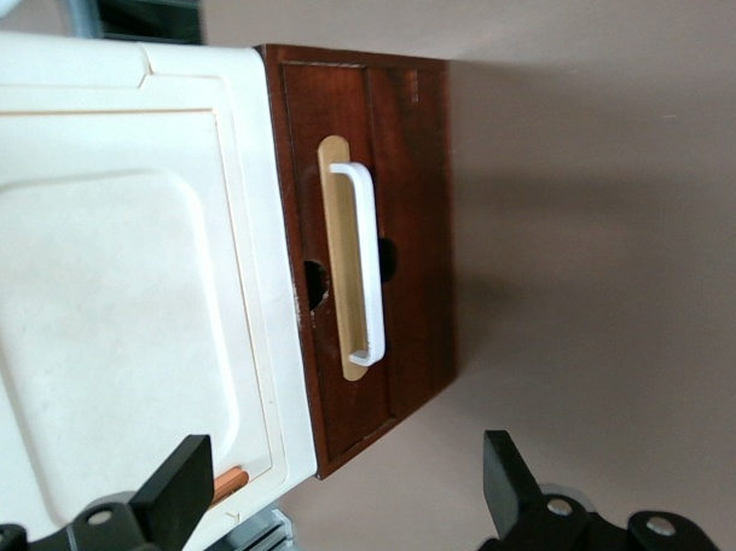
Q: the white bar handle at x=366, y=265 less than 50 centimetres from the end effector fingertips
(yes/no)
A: yes
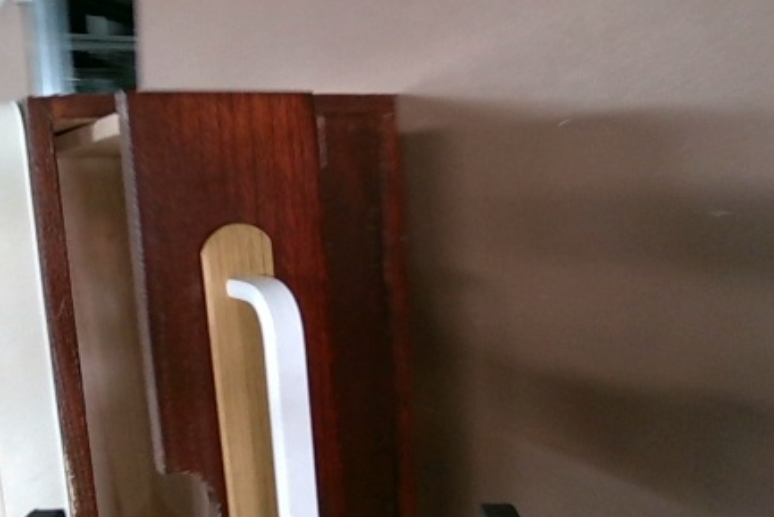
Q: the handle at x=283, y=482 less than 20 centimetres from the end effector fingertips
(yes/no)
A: yes
